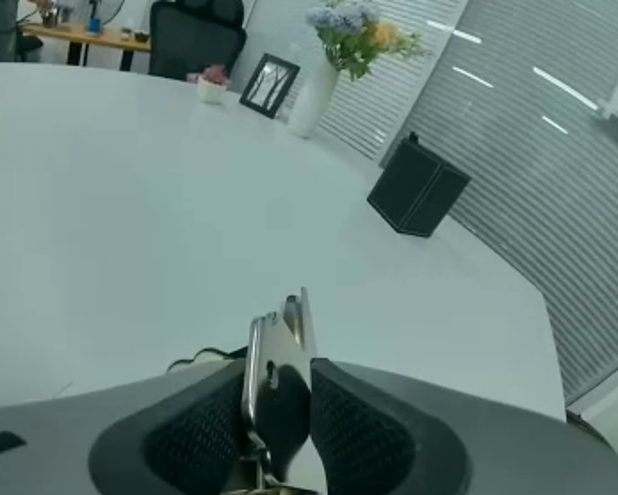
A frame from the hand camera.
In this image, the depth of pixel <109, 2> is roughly 1600 mm.
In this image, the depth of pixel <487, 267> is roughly 460 mm.
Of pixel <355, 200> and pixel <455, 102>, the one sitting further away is pixel <455, 102>.
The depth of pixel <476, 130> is 728 mm.
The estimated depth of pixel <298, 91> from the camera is 1085 mm.
